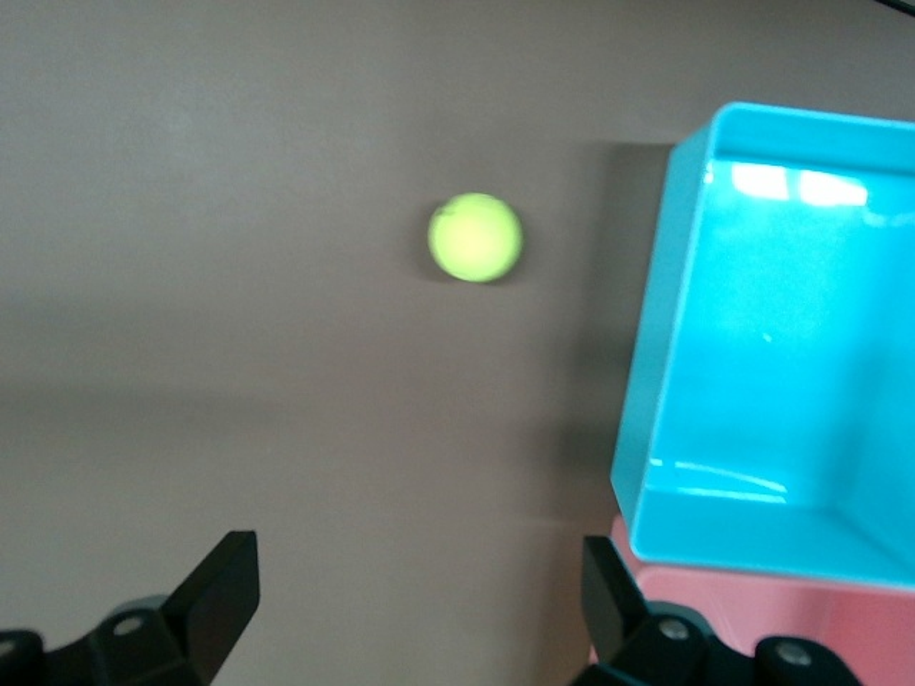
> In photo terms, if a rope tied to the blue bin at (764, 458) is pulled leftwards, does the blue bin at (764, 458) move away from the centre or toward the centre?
toward the centre
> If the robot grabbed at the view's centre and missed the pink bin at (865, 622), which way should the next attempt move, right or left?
right
